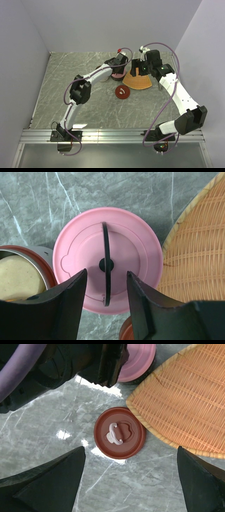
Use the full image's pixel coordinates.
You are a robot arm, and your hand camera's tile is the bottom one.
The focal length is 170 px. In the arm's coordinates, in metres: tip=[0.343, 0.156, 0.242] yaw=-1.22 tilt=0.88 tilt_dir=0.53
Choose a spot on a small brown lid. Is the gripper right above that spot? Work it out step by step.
Small brown lid: at (120, 432)
Where the gripper would land: (155, 436)
Gap right in the image ≈ -0.076 m
Gap up in the image ≈ 0.008 m
Image right, in the arm's axes = (cos(yaw), sin(yaw)) = (cos(-1.22), sin(-1.22)) = (0.344, -0.939)
Image up, in the arm's axes = (-sin(yaw), cos(yaw)) = (0.939, 0.344)
Move = gap right × image right + gap up × image up = -0.076 × (0.344, -0.939) + 0.008 × (0.939, 0.344) = (-0.019, 0.074) m
Target = tip + move = (0.343, 0.156) + (-0.019, 0.074) = (0.324, 0.230) m
Distance to move = √((-0.019)² + 0.074²) = 0.076 m
Lined up (within 0.02 m)? 0.076 ≥ 0.02, so no
